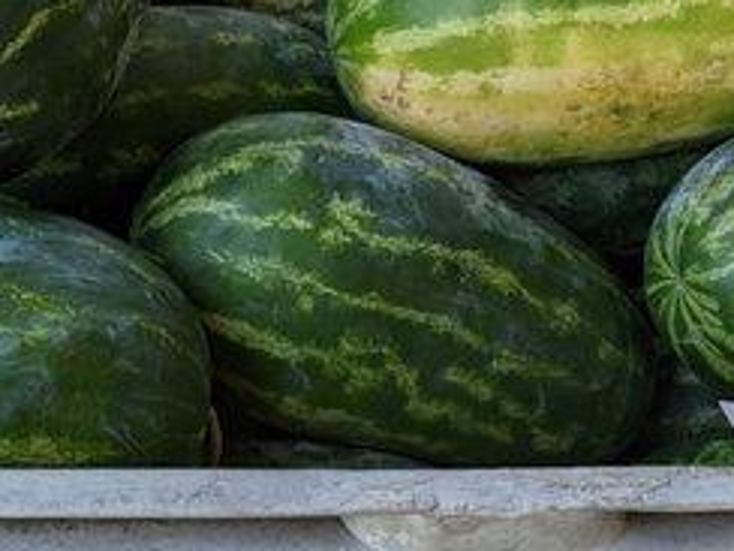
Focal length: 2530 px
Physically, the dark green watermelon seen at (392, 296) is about 1 foot in length.
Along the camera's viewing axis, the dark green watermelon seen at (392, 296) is 5 feet out.
